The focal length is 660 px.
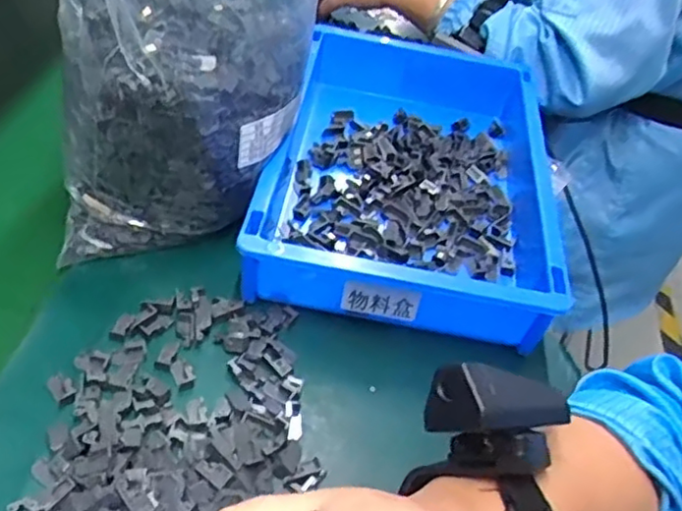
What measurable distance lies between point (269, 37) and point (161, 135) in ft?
0.334

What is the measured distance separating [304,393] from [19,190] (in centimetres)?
27.7

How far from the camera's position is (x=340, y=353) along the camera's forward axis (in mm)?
443

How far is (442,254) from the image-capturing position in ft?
1.618

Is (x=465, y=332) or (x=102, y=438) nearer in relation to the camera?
(x=102, y=438)

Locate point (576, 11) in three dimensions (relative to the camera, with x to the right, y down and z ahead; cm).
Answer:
(22.4, -23.2, 62.6)

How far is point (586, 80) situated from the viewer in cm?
64.3

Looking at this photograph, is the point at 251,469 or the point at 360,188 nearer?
the point at 251,469

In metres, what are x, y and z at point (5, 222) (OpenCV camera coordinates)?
(-0.247, -0.024, 0.484)

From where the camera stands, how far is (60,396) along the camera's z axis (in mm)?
382

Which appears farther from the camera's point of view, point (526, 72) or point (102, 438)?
point (526, 72)

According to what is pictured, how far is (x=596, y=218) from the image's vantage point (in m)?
0.789

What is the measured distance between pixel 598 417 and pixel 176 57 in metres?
0.313

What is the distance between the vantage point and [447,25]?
69.2 centimetres

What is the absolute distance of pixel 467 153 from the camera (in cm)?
59.0

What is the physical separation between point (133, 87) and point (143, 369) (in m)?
0.168

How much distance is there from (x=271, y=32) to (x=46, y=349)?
249 millimetres

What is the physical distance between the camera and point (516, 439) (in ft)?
0.911

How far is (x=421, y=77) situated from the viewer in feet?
2.137

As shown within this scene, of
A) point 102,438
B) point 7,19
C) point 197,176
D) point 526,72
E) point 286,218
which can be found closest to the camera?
point 102,438

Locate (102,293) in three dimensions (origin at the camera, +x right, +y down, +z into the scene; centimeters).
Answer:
(-16.3, 2.6, 45.0)

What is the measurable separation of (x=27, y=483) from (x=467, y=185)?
388 millimetres

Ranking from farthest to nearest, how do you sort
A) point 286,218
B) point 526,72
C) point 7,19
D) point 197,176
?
1. point 7,19
2. point 526,72
3. point 286,218
4. point 197,176
